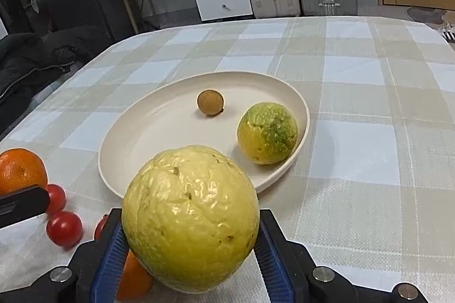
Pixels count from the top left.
width of the large yellow wrinkled fruit located at <191, 215> in scene (cm) ... 5.1
nearer item, the round tomato located at <65, 226> vs the large yellow wrinkled fruit located at <191, 215> ... large yellow wrinkled fruit
the cream plate located at <162, 121> depth (from camera) (cm) ... 34.7
